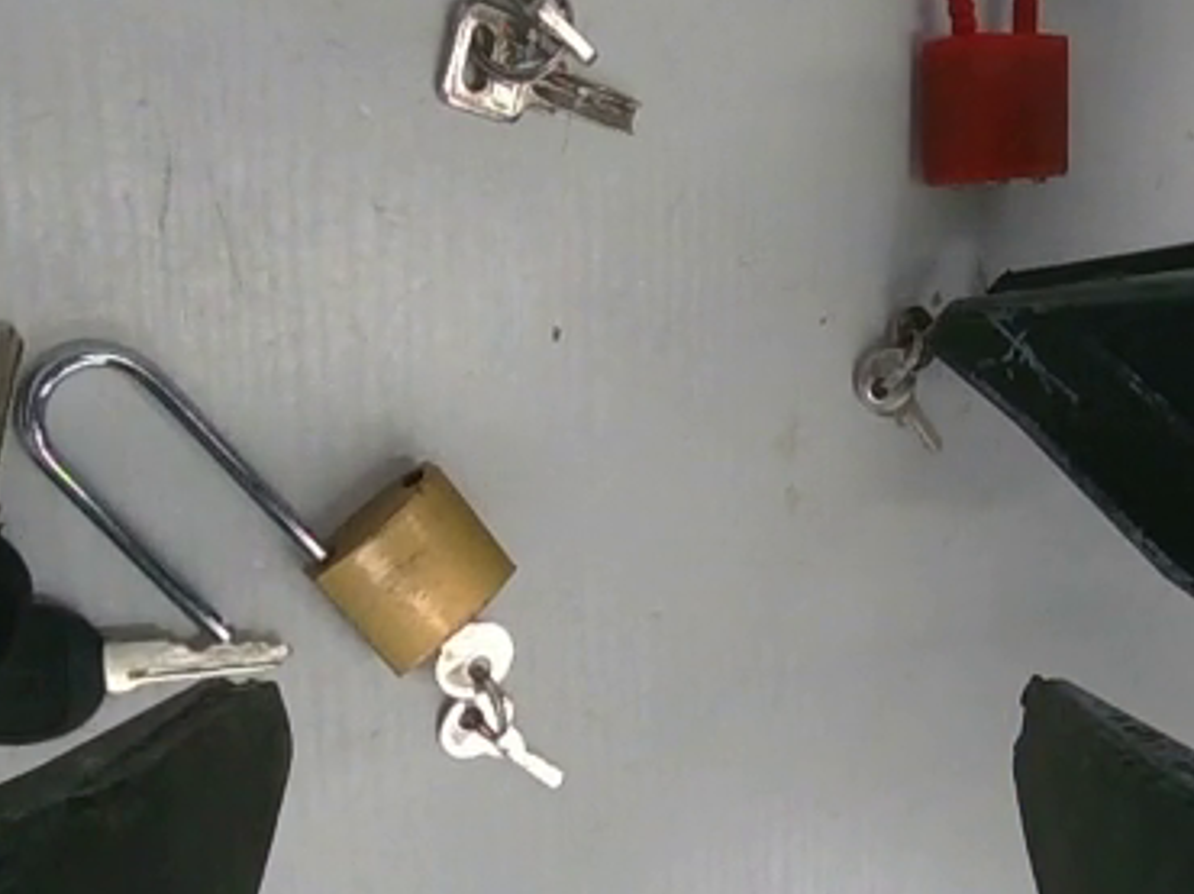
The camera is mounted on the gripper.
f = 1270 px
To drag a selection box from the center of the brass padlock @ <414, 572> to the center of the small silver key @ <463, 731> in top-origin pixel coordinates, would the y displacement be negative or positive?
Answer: positive
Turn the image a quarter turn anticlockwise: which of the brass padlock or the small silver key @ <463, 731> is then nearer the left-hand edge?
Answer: the brass padlock
